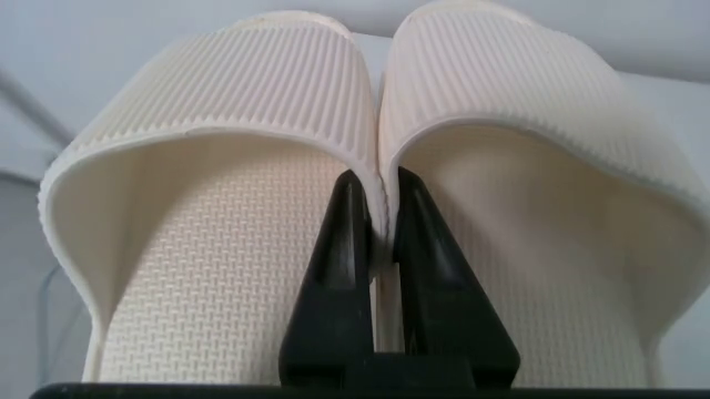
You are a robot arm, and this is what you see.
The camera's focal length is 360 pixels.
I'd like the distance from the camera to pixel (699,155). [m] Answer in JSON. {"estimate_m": 0.239}
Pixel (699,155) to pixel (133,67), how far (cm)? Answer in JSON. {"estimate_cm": 41.1}
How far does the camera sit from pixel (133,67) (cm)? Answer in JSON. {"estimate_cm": 28.2}
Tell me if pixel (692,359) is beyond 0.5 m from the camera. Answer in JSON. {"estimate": false}
